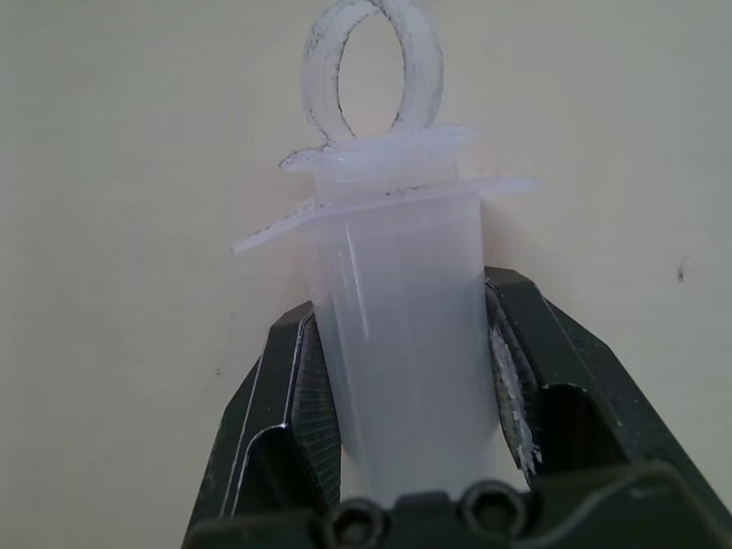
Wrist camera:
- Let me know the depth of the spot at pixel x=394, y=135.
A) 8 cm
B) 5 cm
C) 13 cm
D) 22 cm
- A)
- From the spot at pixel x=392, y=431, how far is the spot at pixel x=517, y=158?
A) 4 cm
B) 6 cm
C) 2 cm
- B)
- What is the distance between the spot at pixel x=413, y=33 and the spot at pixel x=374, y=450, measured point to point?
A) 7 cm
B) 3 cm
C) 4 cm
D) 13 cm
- A)
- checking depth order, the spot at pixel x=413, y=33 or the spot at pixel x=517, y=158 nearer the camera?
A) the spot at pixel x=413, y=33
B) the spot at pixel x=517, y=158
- A)
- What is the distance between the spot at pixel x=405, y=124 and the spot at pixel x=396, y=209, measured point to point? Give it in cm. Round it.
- 2 cm
